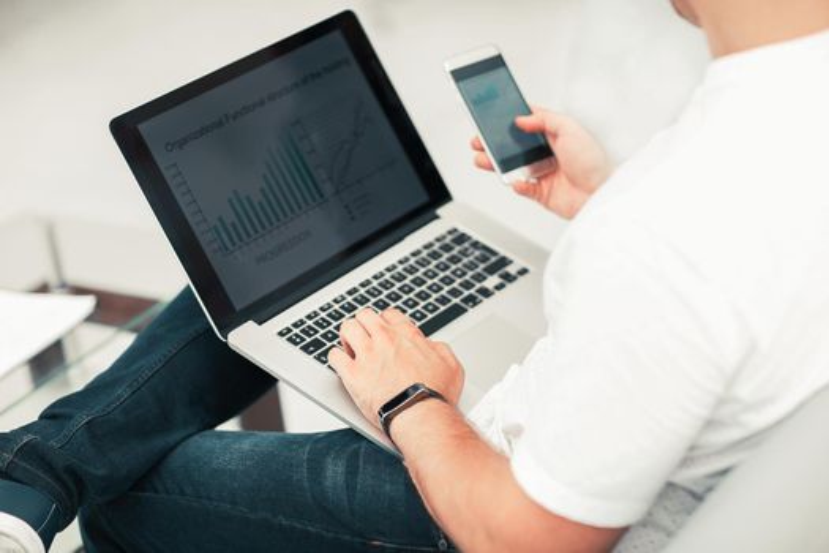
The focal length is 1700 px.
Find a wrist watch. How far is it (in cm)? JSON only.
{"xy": [405, 403], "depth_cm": 139.0}
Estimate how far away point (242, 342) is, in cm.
154.5
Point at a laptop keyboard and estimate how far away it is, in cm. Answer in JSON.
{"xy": [414, 289], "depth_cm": 163.0}
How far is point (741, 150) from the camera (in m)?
1.164
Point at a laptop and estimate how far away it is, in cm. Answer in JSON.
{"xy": [326, 217], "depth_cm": 163.5}
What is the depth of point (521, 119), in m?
1.636
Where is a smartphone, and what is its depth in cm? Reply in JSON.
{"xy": [499, 114], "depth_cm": 164.8}
